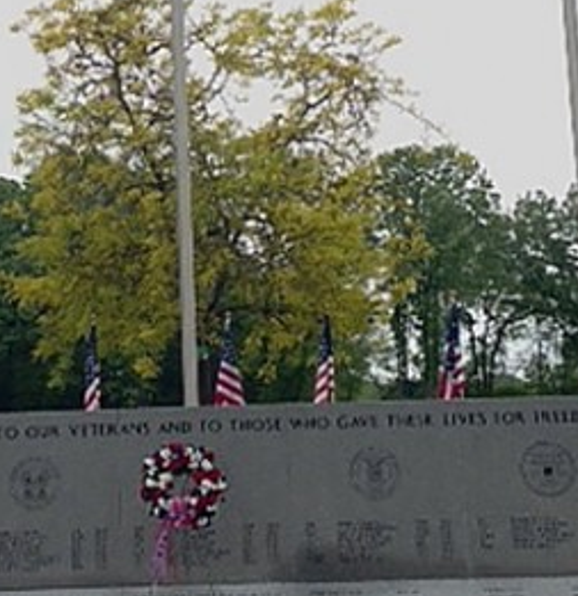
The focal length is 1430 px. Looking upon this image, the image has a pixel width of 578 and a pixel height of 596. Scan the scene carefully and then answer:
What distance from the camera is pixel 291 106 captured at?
104 feet

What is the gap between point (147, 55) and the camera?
30.2 m

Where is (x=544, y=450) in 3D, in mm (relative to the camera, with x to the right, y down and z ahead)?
(2553, 1523, 14949)

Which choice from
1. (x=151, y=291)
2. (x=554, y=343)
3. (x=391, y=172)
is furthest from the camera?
(x=554, y=343)

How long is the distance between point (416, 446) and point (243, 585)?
88.1 inches

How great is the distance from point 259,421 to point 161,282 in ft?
49.4

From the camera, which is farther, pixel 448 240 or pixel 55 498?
pixel 448 240

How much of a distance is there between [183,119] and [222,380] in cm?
1137

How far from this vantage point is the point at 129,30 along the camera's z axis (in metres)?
29.9

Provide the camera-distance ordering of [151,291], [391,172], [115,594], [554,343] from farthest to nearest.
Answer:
[554,343] > [391,172] > [151,291] > [115,594]

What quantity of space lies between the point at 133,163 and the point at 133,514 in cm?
1698

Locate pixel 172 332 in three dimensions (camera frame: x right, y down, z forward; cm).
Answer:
(-250, 73, 3077)

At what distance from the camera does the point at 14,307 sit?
56530 millimetres

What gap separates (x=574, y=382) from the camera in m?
73.9

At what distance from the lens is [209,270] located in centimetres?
3041

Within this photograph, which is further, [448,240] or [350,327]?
[448,240]

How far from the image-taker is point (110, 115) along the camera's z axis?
100 feet

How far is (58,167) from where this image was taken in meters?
30.7

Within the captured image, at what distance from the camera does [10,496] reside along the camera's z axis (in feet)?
47.8

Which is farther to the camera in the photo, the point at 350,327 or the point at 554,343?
the point at 554,343

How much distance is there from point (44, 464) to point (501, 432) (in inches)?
183

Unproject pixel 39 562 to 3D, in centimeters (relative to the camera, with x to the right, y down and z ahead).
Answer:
(-251, 266, 1449)

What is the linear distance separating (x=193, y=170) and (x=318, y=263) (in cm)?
336
